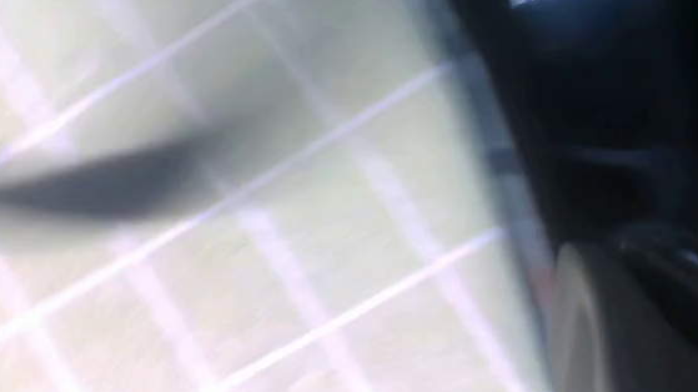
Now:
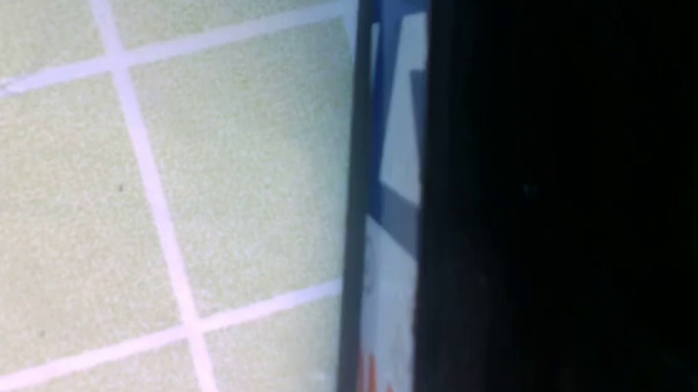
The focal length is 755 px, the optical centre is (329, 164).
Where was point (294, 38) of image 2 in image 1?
[442, 85]
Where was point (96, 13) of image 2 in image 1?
[333, 105]
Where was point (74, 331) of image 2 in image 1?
[366, 284]
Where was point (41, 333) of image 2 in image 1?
[349, 289]
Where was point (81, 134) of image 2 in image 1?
[341, 172]
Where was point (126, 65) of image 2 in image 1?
[355, 128]
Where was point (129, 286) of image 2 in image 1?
[389, 251]
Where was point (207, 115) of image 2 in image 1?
[406, 143]
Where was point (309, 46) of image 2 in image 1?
[452, 87]
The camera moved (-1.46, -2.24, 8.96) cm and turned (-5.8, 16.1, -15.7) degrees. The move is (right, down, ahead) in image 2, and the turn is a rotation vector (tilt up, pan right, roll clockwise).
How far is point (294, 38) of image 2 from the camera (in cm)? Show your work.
Same point in image 1: (442, 85)
Lens distortion: small
Corrected for the turn = (442, 85) rotated by (5.8, -16.1, 15.7) degrees = (259, 13)
Parallax in x = 259 - 294 = -35 px
Pixels from centre = 259 - 329 = -70 px
Depth = (focal length * move right - pixels from centre * move ahead) / parallax = (755 * (-1.46) - (-70) * 8.96) / (-35) = (-1102.3 - (-627.2)) / (-35) = -475.1 / (-35) = 13.6 cm
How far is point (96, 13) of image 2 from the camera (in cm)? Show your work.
Same point in image 1: (333, 105)
Lens distortion: small
Corrected for the turn = (333, 105) rotated by (5.8, -16.1, 15.7) degrees = (144, -2)
Parallax in x = 144 - 96 = 48 px
Pixels from centre = 144 - 329 = -185 px
Depth = (focal length * move right - pixels from centre * move ahead) / parallax = (755 * (-1.46) - (-185) * 8.96) / 48 = (-1102.3 - (-1657.6)) / 48 = 555.3 / 48 = 11.6 cm
